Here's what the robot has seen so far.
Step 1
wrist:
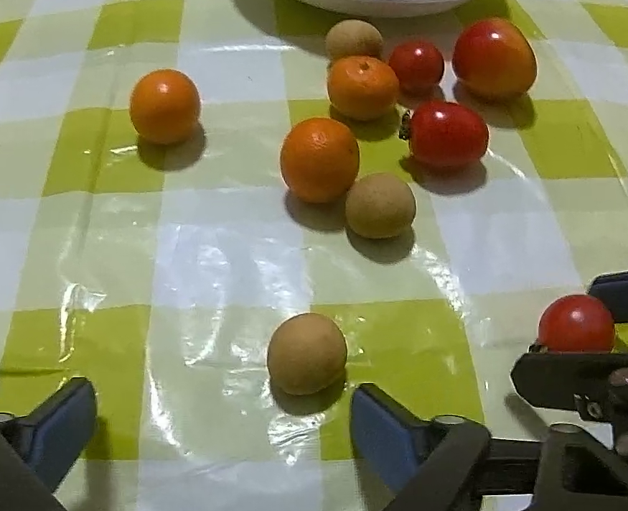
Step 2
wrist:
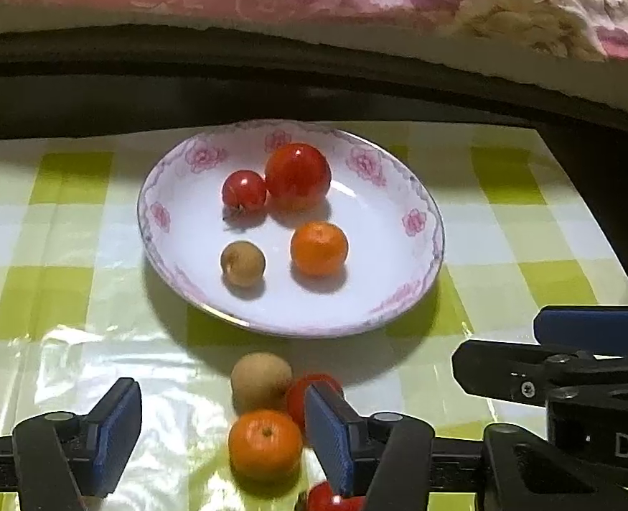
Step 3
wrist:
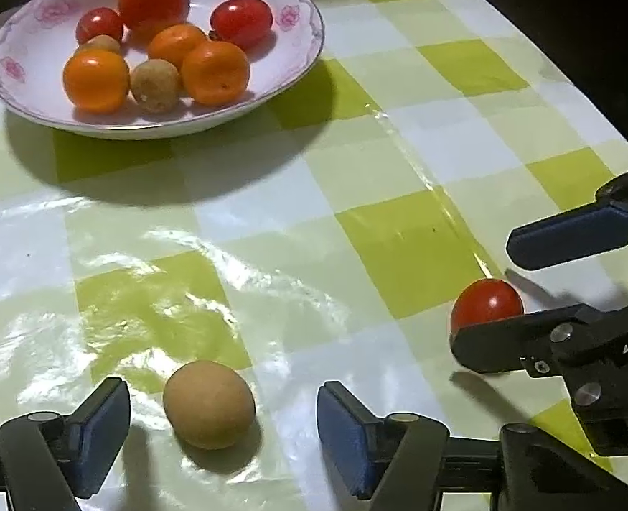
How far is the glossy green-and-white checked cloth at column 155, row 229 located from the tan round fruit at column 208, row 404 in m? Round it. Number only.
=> 0.09
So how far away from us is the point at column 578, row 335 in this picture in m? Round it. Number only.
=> 0.13
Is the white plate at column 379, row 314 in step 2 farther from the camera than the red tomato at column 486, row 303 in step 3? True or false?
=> true
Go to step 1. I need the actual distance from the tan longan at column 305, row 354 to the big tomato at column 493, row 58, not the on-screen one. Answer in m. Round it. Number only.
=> 0.17
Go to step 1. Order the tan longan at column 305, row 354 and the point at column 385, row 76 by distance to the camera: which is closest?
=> tan longan at column 305, row 354
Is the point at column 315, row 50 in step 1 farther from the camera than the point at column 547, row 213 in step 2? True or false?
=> false
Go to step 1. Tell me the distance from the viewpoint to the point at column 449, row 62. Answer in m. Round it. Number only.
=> 0.28
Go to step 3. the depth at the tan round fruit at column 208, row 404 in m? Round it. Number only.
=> 0.15
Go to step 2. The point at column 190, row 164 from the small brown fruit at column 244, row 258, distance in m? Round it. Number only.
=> 0.09
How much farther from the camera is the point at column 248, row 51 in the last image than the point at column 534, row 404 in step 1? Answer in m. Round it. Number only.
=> 0.12
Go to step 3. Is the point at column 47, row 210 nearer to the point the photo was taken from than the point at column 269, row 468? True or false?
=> false
